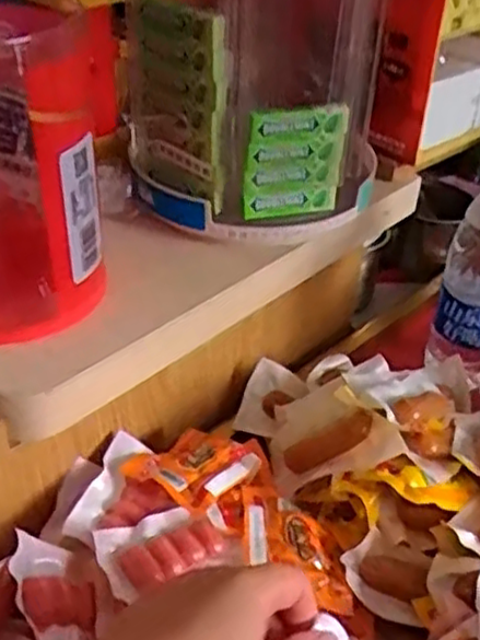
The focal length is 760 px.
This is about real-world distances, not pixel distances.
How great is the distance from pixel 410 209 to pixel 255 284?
0.759ft

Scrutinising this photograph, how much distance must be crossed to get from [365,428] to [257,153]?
21.3 centimetres

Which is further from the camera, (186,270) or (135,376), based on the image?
(186,270)

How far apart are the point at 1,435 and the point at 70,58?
22.3 centimetres

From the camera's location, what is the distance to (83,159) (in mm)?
467

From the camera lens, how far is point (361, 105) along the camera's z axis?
1.930ft

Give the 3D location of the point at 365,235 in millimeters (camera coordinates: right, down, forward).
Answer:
(115, -77, 694)

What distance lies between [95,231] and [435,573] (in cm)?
30.4

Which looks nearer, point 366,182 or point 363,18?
point 363,18

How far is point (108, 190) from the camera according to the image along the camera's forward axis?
63.3cm

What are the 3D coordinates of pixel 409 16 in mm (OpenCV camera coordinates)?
(144, -257, 650)

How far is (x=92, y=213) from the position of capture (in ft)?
1.62

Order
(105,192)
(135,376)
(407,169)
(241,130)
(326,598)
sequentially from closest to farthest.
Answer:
(326,598)
(135,376)
(241,130)
(105,192)
(407,169)

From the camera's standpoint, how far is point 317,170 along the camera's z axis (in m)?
0.59

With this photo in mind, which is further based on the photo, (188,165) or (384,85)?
(384,85)

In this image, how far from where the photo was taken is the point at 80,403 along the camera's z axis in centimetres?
48.1

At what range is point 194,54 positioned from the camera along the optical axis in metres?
0.54

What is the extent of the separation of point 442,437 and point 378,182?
27.8cm

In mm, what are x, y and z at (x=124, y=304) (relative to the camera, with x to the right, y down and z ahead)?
(-81, -11, 538)

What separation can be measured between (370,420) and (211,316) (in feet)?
0.45

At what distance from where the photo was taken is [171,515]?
481 millimetres

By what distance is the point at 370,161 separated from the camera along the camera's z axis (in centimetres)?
63.3

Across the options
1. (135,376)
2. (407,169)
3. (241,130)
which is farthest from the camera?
(407,169)
